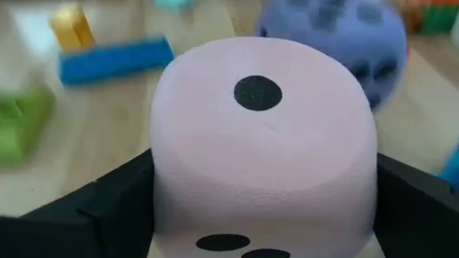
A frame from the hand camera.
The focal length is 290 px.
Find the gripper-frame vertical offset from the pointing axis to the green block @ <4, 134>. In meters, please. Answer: 0.024 meters down
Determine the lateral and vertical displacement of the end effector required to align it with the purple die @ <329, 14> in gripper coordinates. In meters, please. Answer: 0.043 meters right and 0.048 meters up
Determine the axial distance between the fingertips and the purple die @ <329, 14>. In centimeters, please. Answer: roughly 7.8 centimeters
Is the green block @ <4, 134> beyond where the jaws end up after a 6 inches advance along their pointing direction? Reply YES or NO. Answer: NO
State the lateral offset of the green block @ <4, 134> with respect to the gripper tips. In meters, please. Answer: 0.158 meters left
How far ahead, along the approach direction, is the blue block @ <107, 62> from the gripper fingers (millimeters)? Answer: roughly 158 millimeters
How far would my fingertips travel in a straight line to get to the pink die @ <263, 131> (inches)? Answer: roughly 1.3 inches
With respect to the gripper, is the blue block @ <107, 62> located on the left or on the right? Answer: left
